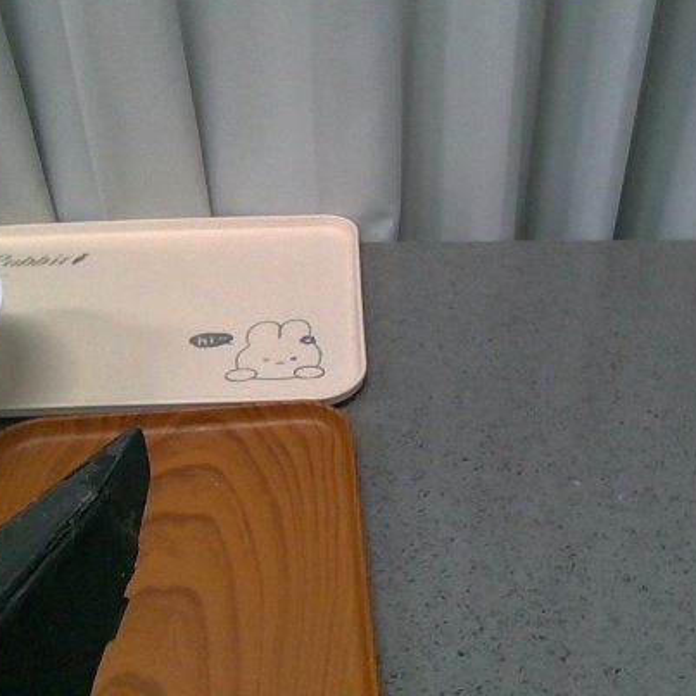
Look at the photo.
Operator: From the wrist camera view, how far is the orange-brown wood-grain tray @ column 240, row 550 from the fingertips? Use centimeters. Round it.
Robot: 28 centimetres
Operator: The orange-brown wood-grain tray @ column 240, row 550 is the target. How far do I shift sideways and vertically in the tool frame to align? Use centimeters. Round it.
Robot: left: 7 centimetres; down: 22 centimetres
